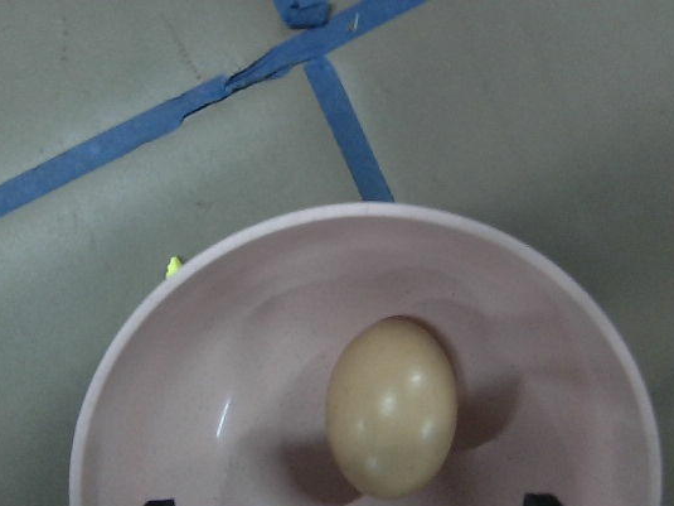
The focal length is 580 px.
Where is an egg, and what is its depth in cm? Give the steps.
Position in the image: (392, 406)
Edge pixels: (391, 317), (391, 499)
Size in the image = 499 - 317 = 182 px
True size ~ 5.6 cm
Distance from the camera = focal length * true size / size in the image = 580 * 5.6 / 182 = 17.8 cm
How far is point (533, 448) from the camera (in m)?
0.18
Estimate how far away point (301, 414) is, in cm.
20.3
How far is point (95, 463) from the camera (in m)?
0.16
